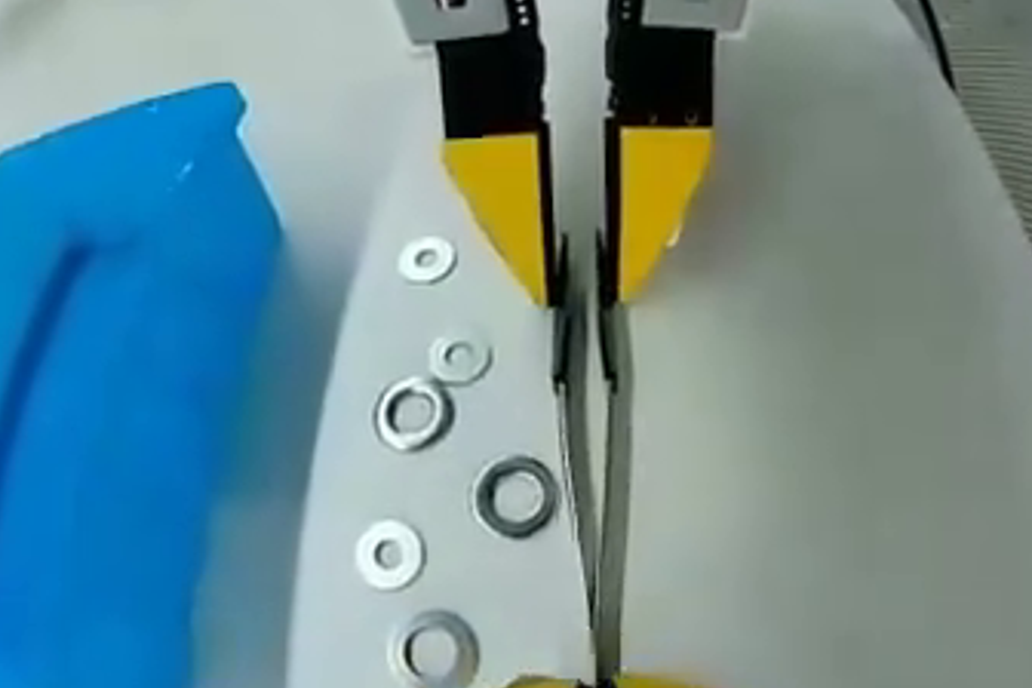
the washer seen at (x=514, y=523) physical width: 1.9cm
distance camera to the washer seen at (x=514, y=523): 14.0cm
